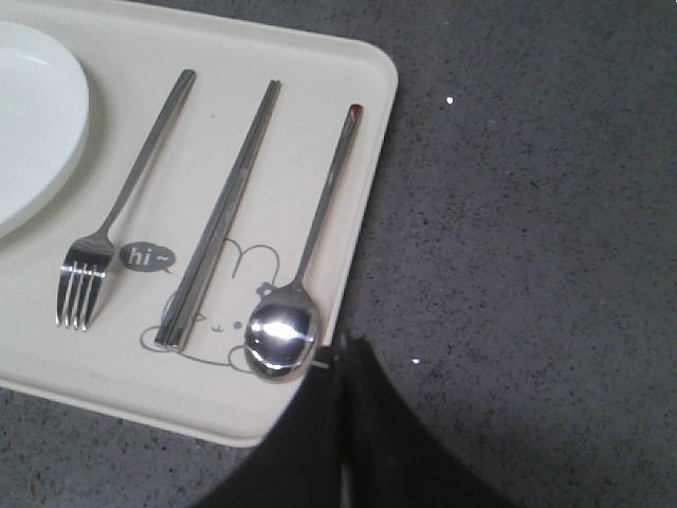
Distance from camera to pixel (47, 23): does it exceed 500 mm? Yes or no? No.
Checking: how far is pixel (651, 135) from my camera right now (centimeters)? 33.1 cm.
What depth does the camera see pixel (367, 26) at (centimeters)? 38.0 cm.
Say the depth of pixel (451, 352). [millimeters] 265 mm.
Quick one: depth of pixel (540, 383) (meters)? 0.257 m.
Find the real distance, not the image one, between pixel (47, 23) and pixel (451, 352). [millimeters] 356 mm.
